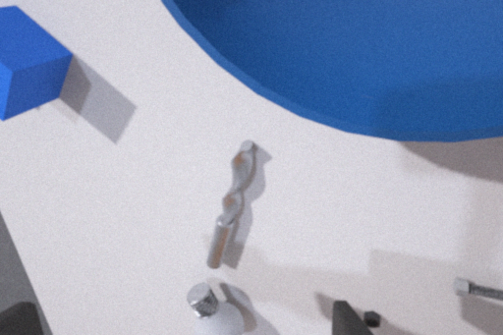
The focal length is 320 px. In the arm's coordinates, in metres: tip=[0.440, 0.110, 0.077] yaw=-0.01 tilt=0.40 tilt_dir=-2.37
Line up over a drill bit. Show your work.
Drill bit: pixel (230, 205)
Spot straight below the gripper: (254, 196)
Gap right in the picture ≈ -0.011 m
Gap up in the picture ≈ -0.003 m
Picture right, in the arm's axes = (cos(yaw), sin(yaw)) = (cos(-0.01), sin(-0.01)) = (1.000, -0.010)
Picture up, in the arm's axes = (-sin(yaw), cos(yaw)) = (0.010, 1.000)
Move = gap right × picture right + gap up × picture up = -0.011 × (1.000, -0.010) + (-0.003) × (0.010, 1.000) = (-0.011, -0.003) m
Target = tip + move = (0.440, 0.110) + (-0.011, -0.003) = (0.429, 0.107) m
Distance to move = √((-0.011)² + (-0.003)²) = 0.011 m
Lined up before moving (within 0.02 m)? 0.011 < 0.02, so yes
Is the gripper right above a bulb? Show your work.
Bulb: pixel (214, 321)
Spot straight below the gripper: (254, 196)
Gap right in the picture ≈ -0.023 m
Gap up in the picture ≈ -0.090 m
Picture right, in the arm's axes = (cos(yaw), sin(yaw)) = (cos(-0.01), sin(-0.01)) = (1.000, -0.010)
Picture up, in the arm's axes = (-sin(yaw), cos(yaw)) = (0.010, 1.000)
Move = gap right × picture right + gap up × picture up = -0.023 × (1.000, -0.010) + (-0.090) × (0.010, 1.000) = (-0.024, -0.090) m
Target = tip + move = (0.440, 0.110) + (-0.024, -0.090) = (0.416, 0.020) m
Distance to move = √((-0.024)² + (-0.090)²) = 0.093 m
Lined up (within 0.02 m)? 0.093 ≥ 0.02, so no
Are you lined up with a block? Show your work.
Block: pixel (8, 61)
Spot straight below the gripper: (254, 196)
Gap right in the picture ≈ -0.096 m
Gap up in the picture ≈ 0.072 m
Picture right, in the arm's axes = (cos(yaw), sin(yaw)) = (cos(-0.01), sin(-0.01)) = (1.000, -0.010)
Picture up, in the arm's axes = (-sin(yaw), cos(yaw)) = (0.010, 1.000)
Move = gap right × picture right + gap up × picture up = -0.096 × (1.000, -0.010) + 0.072 × (0.010, 1.000) = (-0.095, 0.073) m
Target = tip + move = (0.440, 0.110) + (-0.095, 0.073) = (0.345, 0.183) m
Distance to move = √((-0.095)² + 0.073²) = 0.120 m
Lined up (within 0.02 m)? 0.120 ≥ 0.02, so no
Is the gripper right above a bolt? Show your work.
Bolt: pixel (466, 287)
Spot straight below the gripper: (254, 196)
Gap right in the picture ≈ 0.110 m
Gap up in the picture ≈ -0.028 m
Picture right, in the arm's axes = (cos(yaw), sin(yaw)) = (cos(-0.01), sin(-0.01)) = (1.000, -0.010)
Picture up, in the arm's axes = (-sin(yaw), cos(yaw)) = (0.010, 1.000)
Move = gap right × picture right + gap up × picture up = 0.110 × (1.000, -0.010) + (-0.028) × (0.010, 1.000) = (0.110, -0.029) m
Target = tip + move = (0.440, 0.110) + (0.110, -0.029) = (0.550, 0.081) m
Distance to move = √(0.110² + (-0.029)²) = 0.114 m
Lined up (within 0.02 m)? 0.114 ≥ 0.02, so no
